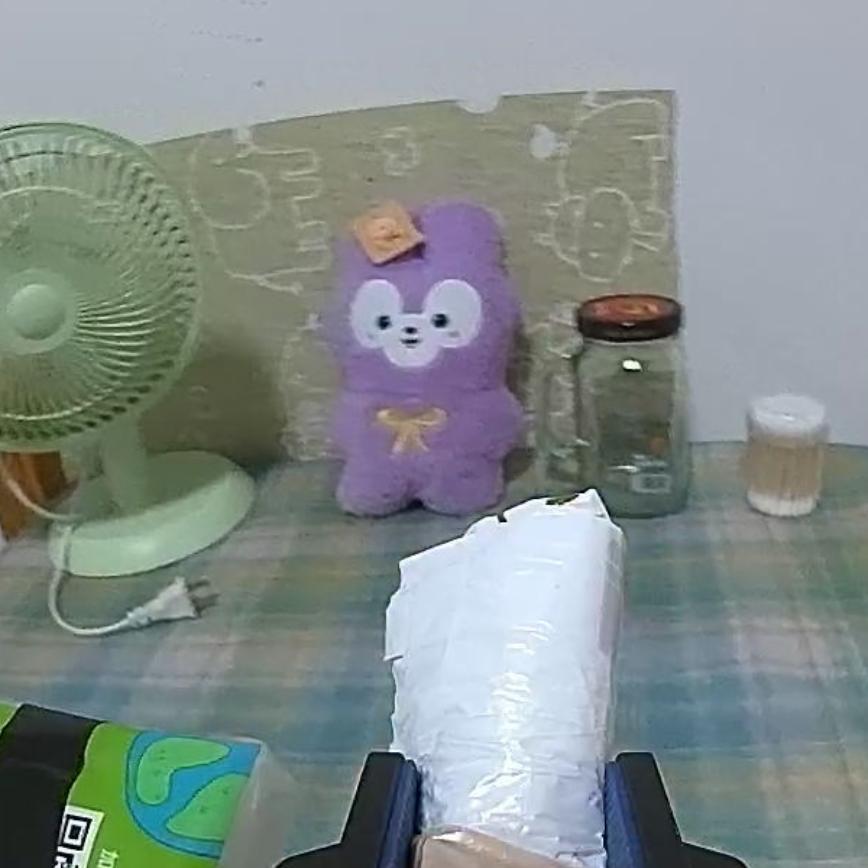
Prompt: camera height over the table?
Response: It's 30.3 centimeters up.

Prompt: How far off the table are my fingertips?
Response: I'd estimate 20.5 centimeters.

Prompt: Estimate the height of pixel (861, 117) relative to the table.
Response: Its height is 26.4 centimeters.

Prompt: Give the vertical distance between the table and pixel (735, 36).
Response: Its height is 32.2 centimeters.

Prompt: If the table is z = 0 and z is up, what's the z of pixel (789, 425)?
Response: Its height is 6.6 centimeters.

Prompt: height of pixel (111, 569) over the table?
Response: Its height is 0.0 centimeters.

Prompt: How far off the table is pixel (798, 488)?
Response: It's 2.0 centimeters up.

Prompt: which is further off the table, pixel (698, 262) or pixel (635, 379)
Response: It's pixel (698, 262).

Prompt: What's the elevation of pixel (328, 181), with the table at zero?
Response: It's 23.2 centimeters up.

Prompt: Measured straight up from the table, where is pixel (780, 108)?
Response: It's 26.8 centimeters up.

